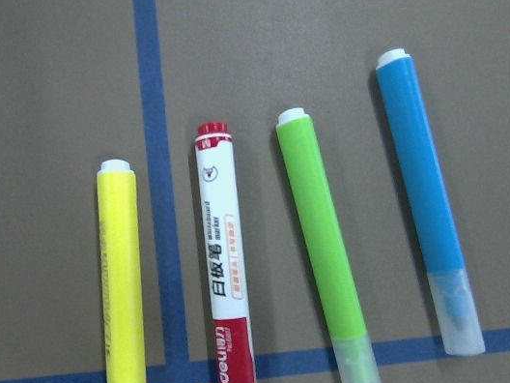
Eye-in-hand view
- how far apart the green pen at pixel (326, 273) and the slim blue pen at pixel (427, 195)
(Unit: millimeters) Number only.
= 55
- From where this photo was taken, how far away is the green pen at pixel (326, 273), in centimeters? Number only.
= 18.5
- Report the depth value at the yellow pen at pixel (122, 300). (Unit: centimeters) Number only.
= 17.7
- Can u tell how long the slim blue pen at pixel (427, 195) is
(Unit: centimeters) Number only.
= 13.3
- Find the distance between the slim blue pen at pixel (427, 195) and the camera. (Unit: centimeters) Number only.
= 19.0
